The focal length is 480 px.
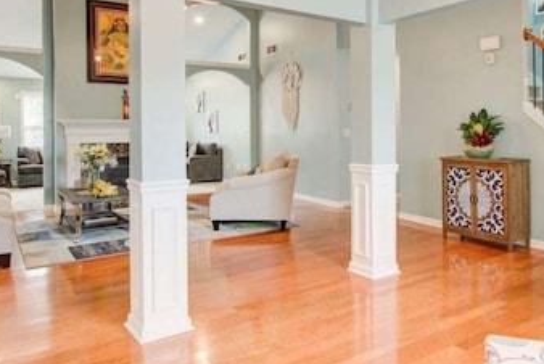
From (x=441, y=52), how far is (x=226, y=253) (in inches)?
135

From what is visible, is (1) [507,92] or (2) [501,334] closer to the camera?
(2) [501,334]

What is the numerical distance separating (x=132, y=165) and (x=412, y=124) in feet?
13.4

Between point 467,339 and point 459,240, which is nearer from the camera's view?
point 467,339

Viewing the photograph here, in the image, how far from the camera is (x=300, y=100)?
801 centimetres

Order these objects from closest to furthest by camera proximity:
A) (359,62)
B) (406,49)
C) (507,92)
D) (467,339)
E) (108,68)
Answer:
(467,339) < (359,62) < (507,92) < (406,49) < (108,68)

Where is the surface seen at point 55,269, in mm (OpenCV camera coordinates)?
(-1881, 738, 4441)

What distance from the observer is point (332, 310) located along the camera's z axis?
3.39 meters

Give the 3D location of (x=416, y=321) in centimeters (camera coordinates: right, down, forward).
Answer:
(94, 88, 317)

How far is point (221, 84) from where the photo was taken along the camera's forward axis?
1047cm

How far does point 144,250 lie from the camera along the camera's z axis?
296cm

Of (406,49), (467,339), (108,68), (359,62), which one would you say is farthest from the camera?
(108,68)

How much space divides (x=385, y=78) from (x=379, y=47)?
263mm

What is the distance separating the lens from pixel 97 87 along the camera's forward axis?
25.6 ft

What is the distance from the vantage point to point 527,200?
187 inches

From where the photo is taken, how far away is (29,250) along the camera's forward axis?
5.13 m

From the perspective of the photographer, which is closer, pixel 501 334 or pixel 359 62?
pixel 501 334

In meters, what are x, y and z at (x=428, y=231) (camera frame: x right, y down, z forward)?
(1.85, 0.56, 5.61)

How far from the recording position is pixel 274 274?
13.7ft

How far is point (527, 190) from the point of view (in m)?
4.75

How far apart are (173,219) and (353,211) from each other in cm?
176

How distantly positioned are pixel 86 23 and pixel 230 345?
6419 millimetres

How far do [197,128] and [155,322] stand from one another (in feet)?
28.9
